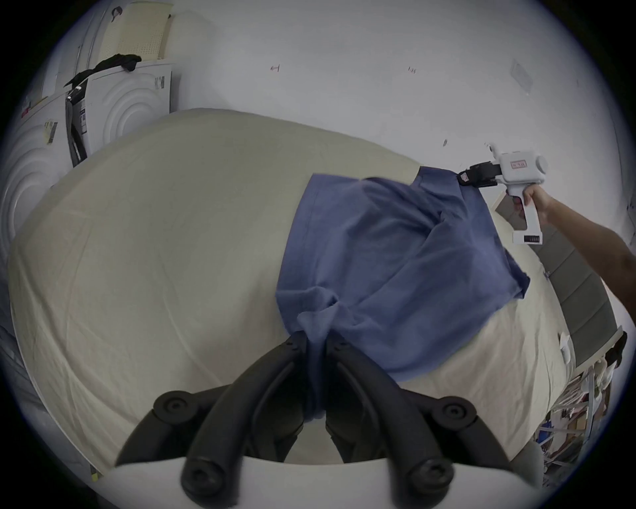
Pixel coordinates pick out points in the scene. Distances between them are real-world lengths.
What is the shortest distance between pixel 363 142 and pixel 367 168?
0.41m

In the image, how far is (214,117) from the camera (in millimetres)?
548

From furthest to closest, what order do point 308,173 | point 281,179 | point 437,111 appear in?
point 437,111
point 308,173
point 281,179

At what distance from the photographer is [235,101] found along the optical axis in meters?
0.72

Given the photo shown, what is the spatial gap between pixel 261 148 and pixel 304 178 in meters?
0.16

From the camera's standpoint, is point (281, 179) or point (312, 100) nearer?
point (281, 179)

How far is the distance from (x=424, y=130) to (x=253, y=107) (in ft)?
3.00

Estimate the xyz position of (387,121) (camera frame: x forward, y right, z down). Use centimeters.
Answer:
(75.8, 35.1, -67.9)

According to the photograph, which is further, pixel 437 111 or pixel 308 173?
pixel 437 111

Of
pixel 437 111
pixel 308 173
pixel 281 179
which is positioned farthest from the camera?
pixel 437 111

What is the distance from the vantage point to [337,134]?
0.73 meters

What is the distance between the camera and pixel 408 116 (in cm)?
71.7

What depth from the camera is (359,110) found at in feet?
2.42

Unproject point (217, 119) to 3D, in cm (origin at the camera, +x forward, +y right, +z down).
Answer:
(52.7, -38.6, -51.8)

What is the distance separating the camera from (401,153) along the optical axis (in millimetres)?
870

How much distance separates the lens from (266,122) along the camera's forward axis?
603mm

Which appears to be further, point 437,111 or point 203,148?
point 437,111

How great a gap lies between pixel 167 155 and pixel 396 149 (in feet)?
3.30

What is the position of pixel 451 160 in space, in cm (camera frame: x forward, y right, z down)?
(82.9, 77.8, -55.5)

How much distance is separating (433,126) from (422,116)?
0.09m

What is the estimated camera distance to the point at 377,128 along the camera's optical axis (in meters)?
0.79

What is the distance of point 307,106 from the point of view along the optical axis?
0.75 metres

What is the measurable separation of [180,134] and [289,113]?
24.05 inches
